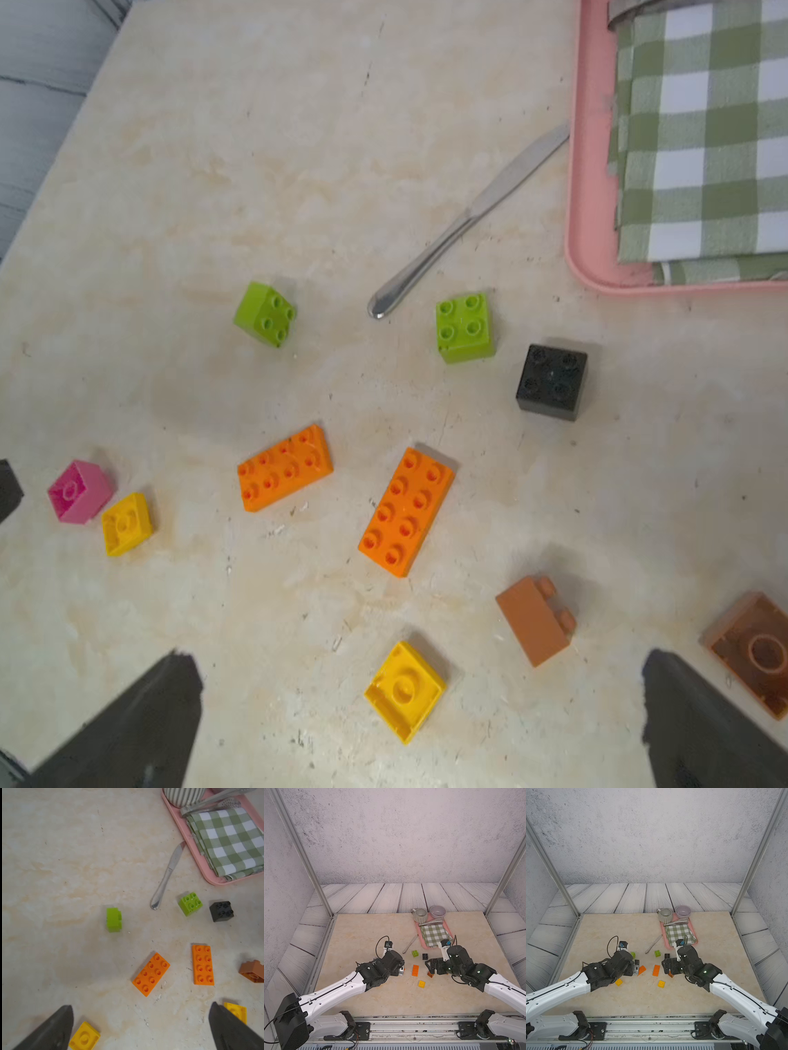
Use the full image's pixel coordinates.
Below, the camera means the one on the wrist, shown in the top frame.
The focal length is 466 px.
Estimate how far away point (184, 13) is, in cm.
53.5
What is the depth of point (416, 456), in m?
0.269
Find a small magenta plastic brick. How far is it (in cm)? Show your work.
Location: (79, 493)
Endpoints: (60, 476), (100, 511)
Size in pixels = √((100 − 60)² + (511 − 476)²) = 53 px
Actual size ≈ 4.2 cm
Depth = focal length × actual size / size in pixels = 466 × 4.2 / 53 = 36.9 cm
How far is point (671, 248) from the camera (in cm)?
24.8
